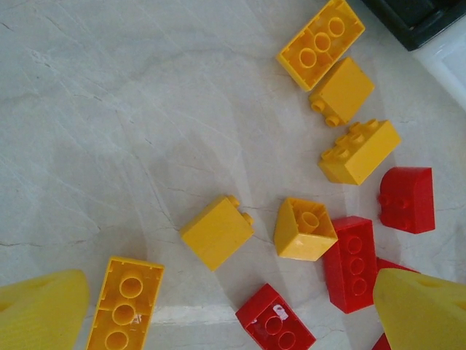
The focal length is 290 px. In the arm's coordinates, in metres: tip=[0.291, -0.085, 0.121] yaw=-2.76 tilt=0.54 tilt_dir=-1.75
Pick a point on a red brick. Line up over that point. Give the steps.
Red brick: pixel (274, 321)
Where the gripper would land: (187, 232)
Gap right in the image ≈ 0.059 m
Gap up in the image ≈ -0.063 m
Image right, in the arm's axes = (cos(yaw), sin(yaw)) = (cos(-2.76), sin(-2.76)) = (-0.928, -0.372)
Image up, in the arm's axes = (-sin(yaw), cos(yaw)) = (0.372, -0.928)
Move = gap right × image right + gap up × image up = 0.059 × (-0.928, -0.372) + (-0.063) × (0.372, -0.928) = (-0.078, 0.037) m
Target = tip + move = (0.291, -0.085) + (-0.078, 0.037) = (0.213, -0.048) m
Length of the move = √((-0.078)² + 0.037²) = 0.086 m
Already lined up (within 0.02 m)? 0.086 ≥ 0.02, so no
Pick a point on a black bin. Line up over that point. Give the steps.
Black bin: pixel (419, 18)
Where the gripper would land: (187, 232)
Gap right in the image ≈ 0.154 m
Gap up in the image ≈ 0.141 m
Image right, in the arm's axes = (cos(yaw), sin(yaw)) = (cos(-2.76), sin(-2.76)) = (-0.928, -0.372)
Image up, in the arm's axes = (-sin(yaw), cos(yaw)) = (0.372, -0.928)
Move = gap right × image right + gap up × image up = 0.154 × (-0.928, -0.372) + 0.141 × (0.372, -0.928) = (-0.090, -0.188) m
Target = tip + move = (0.291, -0.085) + (-0.090, -0.188) = (0.201, -0.273) m
Length of the move = √((-0.090)² + (-0.188)²) = 0.208 m
Already lined up (within 0.02 m)? 0.208 ≥ 0.02, so no
